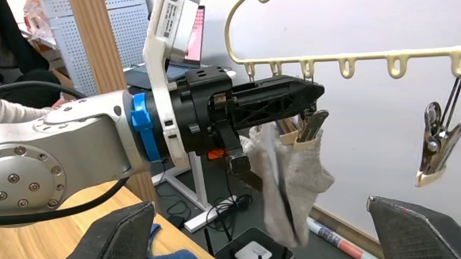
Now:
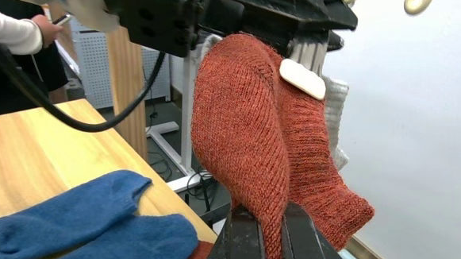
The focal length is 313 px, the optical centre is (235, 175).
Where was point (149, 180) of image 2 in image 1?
[158, 225]
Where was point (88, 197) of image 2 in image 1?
hidden
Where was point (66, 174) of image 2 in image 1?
hidden
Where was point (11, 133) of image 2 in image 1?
hidden
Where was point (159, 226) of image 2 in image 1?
out of view
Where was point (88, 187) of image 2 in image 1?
hidden
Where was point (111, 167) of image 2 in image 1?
hidden
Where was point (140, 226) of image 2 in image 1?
out of view
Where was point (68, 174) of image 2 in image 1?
hidden
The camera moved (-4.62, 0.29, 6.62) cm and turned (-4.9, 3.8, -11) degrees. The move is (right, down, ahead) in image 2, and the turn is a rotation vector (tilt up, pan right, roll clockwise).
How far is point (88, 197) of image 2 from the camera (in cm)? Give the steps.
Match in image 1: hidden, so can't triangulate
Depth by eye ≈ 37.0 cm
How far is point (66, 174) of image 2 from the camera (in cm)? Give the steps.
Match in image 1: hidden, so can't triangulate
Depth by eye ≈ 41.4 cm
